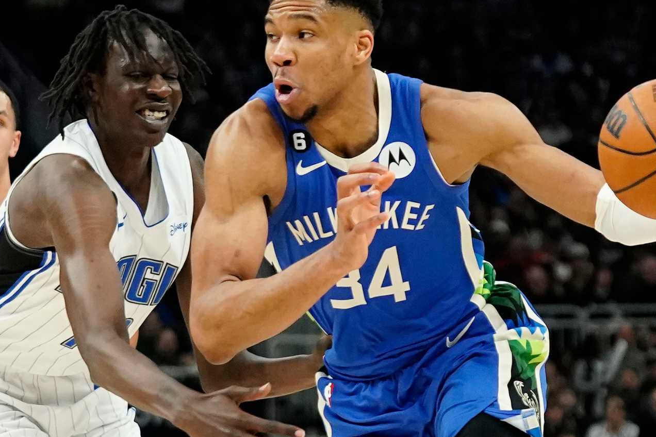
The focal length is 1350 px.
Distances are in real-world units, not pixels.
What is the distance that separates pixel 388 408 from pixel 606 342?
9.09 metres

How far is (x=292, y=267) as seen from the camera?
3.68 m

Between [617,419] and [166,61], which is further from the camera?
[617,419]

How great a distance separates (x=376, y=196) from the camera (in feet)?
11.5

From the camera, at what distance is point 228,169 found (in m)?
4.04

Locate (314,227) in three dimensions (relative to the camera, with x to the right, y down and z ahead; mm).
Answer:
(-41, 28, 4181)

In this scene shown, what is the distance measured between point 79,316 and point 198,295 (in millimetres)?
356

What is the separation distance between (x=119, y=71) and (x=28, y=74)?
1160 cm

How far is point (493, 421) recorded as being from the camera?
3916 mm

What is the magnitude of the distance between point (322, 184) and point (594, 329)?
30.0 ft

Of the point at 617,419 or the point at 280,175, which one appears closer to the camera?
the point at 280,175

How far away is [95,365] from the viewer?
3.83 meters

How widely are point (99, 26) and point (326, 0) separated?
2.99ft

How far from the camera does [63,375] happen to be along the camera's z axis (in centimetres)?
460

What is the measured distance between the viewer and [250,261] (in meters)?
3.92

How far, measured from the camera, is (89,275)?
399 centimetres

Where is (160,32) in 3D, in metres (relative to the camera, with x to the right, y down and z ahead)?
(-0.58, -0.64, 4.68)

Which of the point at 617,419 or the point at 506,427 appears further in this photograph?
the point at 617,419

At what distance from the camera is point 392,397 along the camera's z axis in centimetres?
420

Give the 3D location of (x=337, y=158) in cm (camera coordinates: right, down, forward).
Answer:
(3, -19, 422)

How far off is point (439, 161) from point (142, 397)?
1.21m
